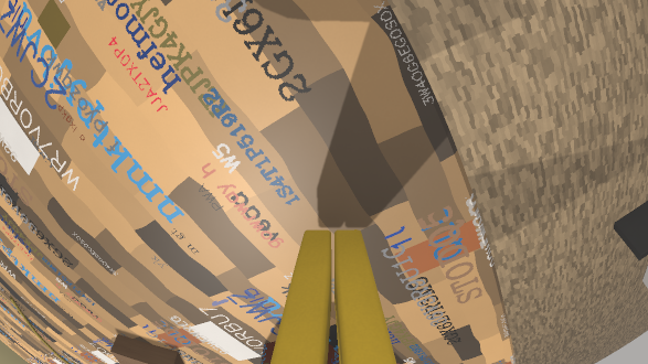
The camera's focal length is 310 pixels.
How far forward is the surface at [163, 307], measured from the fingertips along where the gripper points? About 1.6 centimetres, forward only.
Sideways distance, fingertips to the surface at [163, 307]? Probably 10.5 centimetres left.
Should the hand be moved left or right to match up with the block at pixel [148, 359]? Left!
